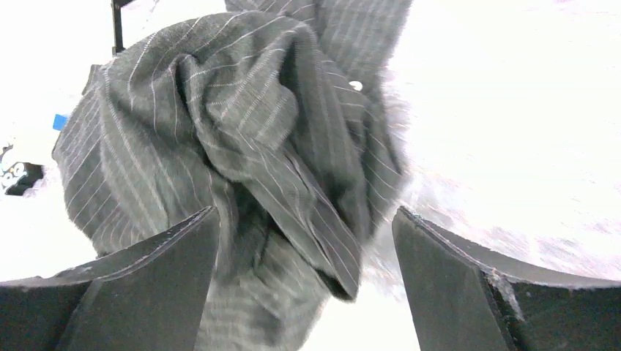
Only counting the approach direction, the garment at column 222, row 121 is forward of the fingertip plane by 59 mm.
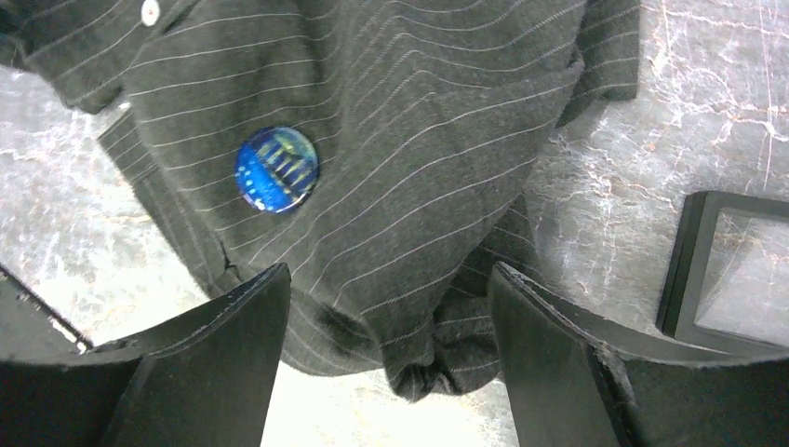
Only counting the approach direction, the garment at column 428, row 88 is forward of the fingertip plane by 53 mm.
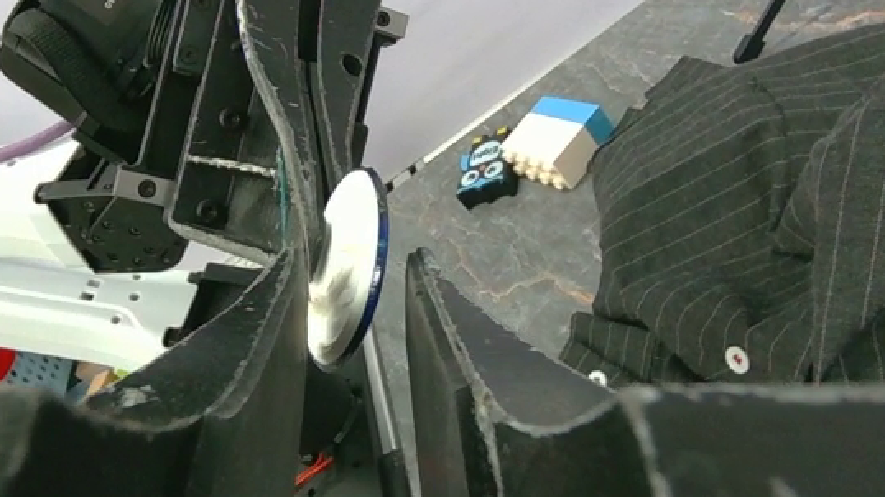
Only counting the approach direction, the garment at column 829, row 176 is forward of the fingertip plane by 74 mm.
